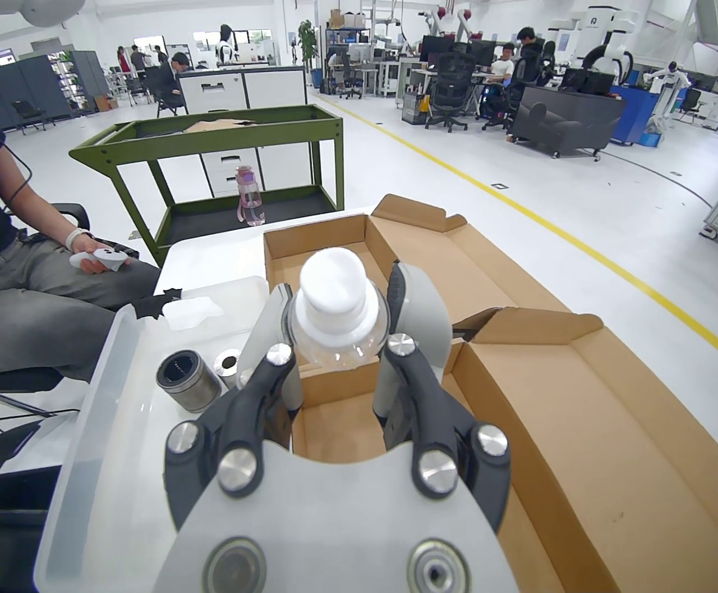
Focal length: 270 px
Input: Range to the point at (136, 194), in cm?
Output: 229.3 centimetres
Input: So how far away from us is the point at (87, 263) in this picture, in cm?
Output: 60.9 centimetres
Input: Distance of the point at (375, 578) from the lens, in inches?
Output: 1.7 inches
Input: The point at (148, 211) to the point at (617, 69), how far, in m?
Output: 4.703 metres
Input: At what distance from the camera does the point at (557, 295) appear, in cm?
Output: 128.6 centimetres
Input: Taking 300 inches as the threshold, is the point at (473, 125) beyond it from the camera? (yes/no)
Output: no
